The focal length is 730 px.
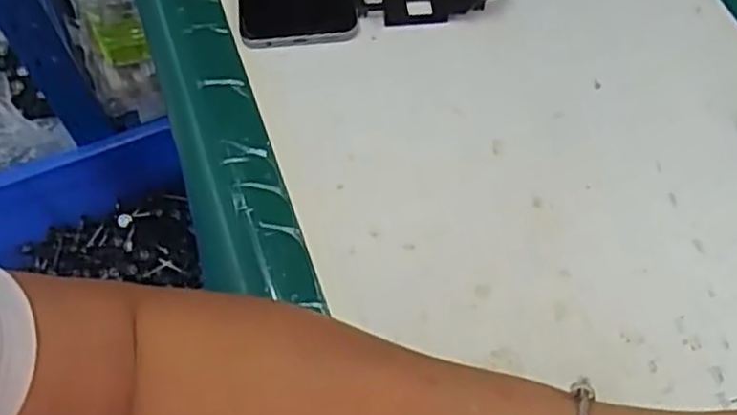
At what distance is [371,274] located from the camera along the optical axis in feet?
1.282

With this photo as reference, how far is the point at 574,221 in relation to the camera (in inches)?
16.01

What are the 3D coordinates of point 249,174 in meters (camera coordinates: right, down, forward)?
(-0.067, -0.019, 0.423)

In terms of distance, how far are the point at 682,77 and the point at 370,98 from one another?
0.652 feet

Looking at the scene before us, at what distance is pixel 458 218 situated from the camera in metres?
0.411

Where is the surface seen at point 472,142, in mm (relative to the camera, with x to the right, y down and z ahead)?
(62, -38, 432)

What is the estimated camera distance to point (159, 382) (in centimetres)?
30.1

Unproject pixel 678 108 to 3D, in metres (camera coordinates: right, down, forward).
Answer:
(0.192, -0.061, 0.439)

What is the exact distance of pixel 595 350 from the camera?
37.2 centimetres

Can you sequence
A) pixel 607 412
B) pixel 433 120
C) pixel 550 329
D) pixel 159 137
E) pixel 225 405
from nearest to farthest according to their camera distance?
pixel 607 412, pixel 225 405, pixel 550 329, pixel 433 120, pixel 159 137

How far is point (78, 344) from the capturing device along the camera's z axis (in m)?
0.291

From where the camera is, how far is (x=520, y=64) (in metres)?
0.457

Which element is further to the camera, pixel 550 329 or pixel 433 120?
pixel 433 120

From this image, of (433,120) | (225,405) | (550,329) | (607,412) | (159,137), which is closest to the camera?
(607,412)

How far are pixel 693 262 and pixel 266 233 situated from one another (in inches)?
9.24

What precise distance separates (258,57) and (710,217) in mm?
292

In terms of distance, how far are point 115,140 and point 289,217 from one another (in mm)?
645

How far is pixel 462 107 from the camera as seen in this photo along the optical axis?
0.442 meters

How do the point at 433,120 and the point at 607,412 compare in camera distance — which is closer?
the point at 607,412

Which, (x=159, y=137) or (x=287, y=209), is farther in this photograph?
(x=159, y=137)

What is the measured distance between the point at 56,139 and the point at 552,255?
0.868 metres

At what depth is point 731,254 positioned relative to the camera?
0.392 meters

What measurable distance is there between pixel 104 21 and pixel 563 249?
2.149ft
